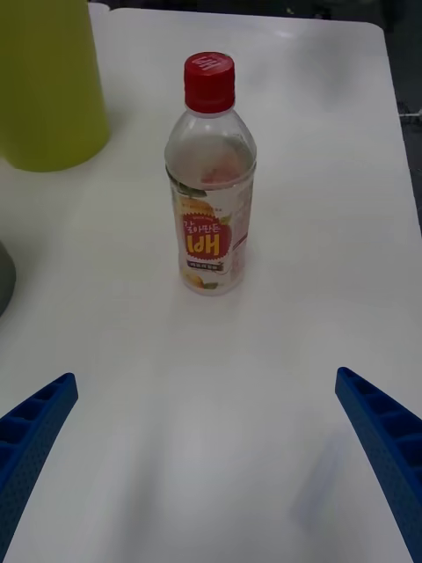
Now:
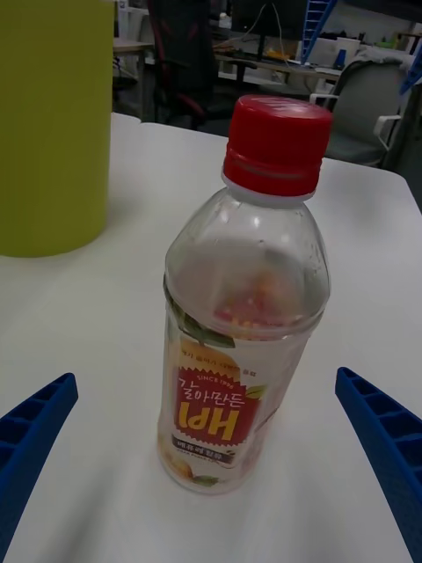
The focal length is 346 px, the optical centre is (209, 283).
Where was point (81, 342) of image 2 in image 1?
[116, 224]
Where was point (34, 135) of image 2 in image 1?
[42, 66]
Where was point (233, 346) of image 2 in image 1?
[206, 195]
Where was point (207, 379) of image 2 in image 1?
[198, 218]
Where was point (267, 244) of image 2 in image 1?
[214, 138]
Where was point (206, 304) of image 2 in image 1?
[189, 175]
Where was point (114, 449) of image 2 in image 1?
[154, 281]
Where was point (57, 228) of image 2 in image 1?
[74, 141]
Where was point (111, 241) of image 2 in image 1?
[116, 145]
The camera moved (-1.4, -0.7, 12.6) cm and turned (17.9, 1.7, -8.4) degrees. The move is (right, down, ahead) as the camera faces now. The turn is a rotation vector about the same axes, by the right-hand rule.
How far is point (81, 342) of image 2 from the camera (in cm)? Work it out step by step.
In image 1: (116, 224)
Lens distortion: small
Corrected for the turn = (116, 224) rotated by (-17.9, -1.7, 8.4) degrees = (108, 319)
Disparity in x = 108 − 81 = 27 px
Pixels from centre = 108 − 209 = -101 px
Depth = (focal length × move right − pixels from centre × move ahead) ÷ disparity = (346 × (-1.4) − (-101) × 12.6) ÷ 27 = (-484.4 − (-1272.6)) ÷ 27 = 788.2 ÷ 27 = 29.2 cm
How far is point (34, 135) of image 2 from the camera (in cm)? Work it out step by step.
In image 1: (42, 66)
Lens distortion: small
Corrected for the turn = (42, 66) rotated by (-17.9, -1.7, 8.4) degrees = (75, 175)
Disparity in x = 75 − 34 = 41 px
Pixels from centre = 75 − 209 = -134 px
Depth = (focal length × move right − pixels from centre × move ahead) ÷ disparity = (346 × (-1.4) − (-134) × 12.6) ÷ 41 = (-484.4 − (-1688.4)) ÷ 41 = 1204 ÷ 41 = 29.4 cm
